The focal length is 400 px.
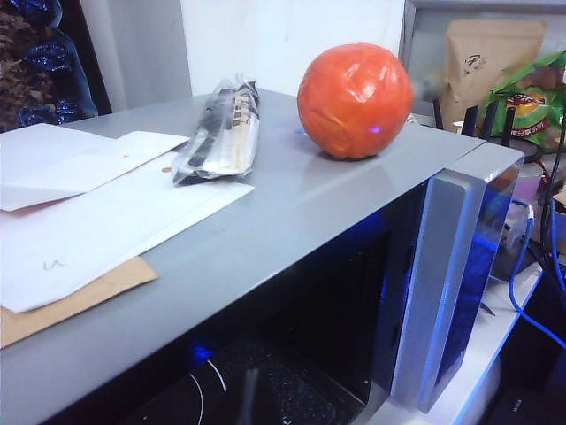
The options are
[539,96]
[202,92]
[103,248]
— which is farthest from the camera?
[539,96]

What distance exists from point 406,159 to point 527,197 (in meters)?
0.55

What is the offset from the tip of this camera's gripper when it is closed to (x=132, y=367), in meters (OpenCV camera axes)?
(-0.042, 0.012, 0.036)

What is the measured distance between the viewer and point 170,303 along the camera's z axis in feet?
0.51

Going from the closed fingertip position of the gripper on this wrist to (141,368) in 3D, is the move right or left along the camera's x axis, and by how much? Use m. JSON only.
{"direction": "left", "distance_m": 0.040}

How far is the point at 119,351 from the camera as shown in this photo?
0.444 ft

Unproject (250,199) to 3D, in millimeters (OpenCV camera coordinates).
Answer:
(-23, -8, 229)

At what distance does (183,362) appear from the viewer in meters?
0.15

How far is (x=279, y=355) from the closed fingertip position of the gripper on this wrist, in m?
0.32

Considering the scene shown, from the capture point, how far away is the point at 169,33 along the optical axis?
21.33 inches

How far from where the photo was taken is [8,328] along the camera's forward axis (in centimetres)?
14.1

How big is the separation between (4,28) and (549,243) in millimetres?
771

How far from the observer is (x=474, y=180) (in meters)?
0.26

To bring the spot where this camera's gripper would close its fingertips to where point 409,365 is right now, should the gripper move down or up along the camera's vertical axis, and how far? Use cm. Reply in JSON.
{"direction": "down", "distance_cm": 9.7}

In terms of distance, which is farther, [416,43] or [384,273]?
[416,43]

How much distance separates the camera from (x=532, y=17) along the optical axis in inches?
34.51

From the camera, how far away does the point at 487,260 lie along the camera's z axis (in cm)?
33.9

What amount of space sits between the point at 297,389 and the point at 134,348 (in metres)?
0.26

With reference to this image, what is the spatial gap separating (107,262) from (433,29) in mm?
1105

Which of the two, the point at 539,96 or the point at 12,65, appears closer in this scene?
the point at 12,65

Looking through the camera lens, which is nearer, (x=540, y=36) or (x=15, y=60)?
(x=15, y=60)

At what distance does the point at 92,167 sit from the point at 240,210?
0.11 meters

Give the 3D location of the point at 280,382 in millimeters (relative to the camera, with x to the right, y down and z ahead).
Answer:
(-9, 155, 369)

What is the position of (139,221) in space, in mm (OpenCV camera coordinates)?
(-76, 4, 202)

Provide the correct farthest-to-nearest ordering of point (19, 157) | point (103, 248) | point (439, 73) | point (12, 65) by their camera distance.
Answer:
point (439, 73)
point (12, 65)
point (19, 157)
point (103, 248)

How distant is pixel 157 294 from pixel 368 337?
0.21m

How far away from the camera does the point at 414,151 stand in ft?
0.98
